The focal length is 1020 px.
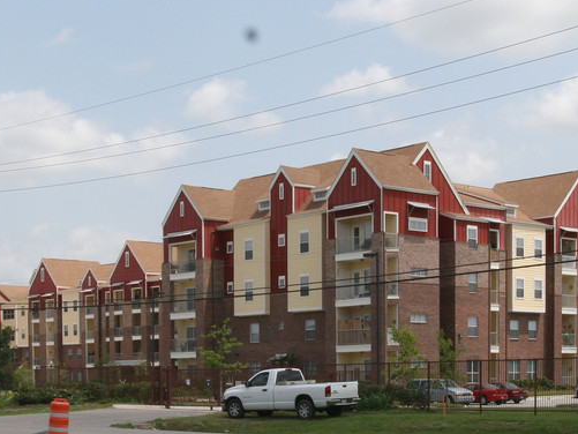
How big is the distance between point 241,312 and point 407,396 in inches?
1300

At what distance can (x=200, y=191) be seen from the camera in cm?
7511

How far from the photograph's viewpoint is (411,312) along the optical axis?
2406 inches

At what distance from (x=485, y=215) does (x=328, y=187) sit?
1045cm

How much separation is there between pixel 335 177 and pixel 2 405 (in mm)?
26552

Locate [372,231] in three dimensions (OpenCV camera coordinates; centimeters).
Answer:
(501, 89, 6164)

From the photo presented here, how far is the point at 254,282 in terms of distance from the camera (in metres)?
69.8

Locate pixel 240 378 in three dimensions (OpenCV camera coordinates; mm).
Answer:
(-3024, 10052, 63559)

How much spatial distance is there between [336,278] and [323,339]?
4.23 m

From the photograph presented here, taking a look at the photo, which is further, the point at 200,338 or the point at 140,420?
the point at 200,338

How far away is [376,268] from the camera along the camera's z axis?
5666 centimetres

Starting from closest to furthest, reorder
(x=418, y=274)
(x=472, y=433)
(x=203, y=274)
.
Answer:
(x=472, y=433) < (x=418, y=274) < (x=203, y=274)

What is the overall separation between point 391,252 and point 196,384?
13.9 meters

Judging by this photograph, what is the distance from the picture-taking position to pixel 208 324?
238 feet

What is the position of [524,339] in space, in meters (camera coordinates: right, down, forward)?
(15.75, 8.24, 68.51)

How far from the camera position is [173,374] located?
2259 inches

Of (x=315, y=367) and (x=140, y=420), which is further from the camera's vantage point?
(x=315, y=367)

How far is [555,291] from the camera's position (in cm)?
7032

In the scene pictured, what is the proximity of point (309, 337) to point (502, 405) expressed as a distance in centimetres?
2022

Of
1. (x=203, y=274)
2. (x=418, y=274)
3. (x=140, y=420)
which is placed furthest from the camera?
(x=203, y=274)

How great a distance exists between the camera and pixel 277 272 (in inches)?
2688

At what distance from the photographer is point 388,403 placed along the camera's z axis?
124ft

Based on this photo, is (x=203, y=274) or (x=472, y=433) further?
(x=203, y=274)
